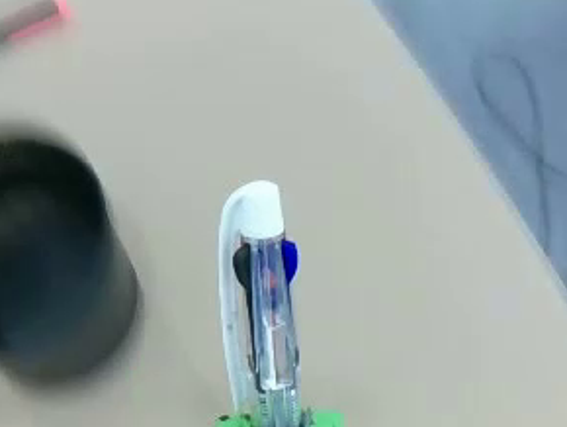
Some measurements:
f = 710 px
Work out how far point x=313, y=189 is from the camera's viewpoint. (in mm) around 353 mm
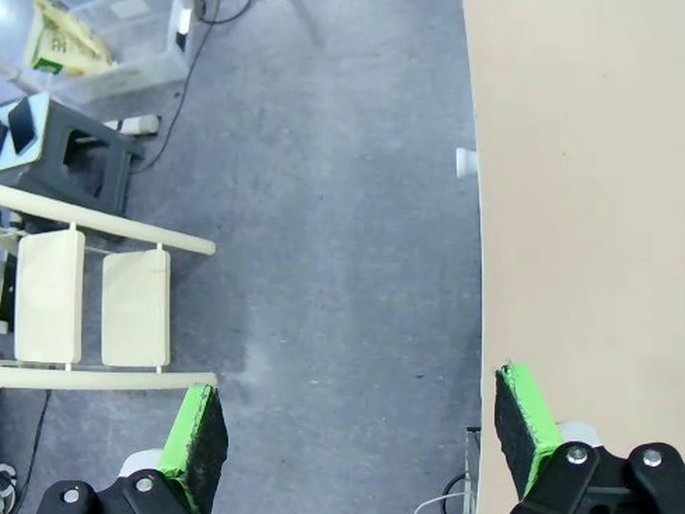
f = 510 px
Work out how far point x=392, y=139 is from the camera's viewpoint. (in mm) around 1361 mm
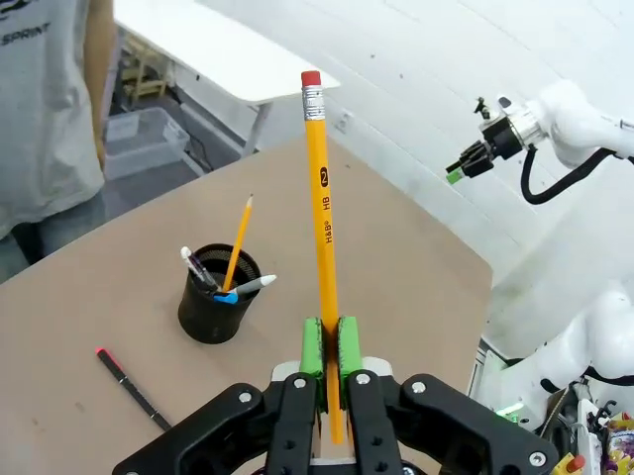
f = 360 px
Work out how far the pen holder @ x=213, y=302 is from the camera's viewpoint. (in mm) around 364 mm
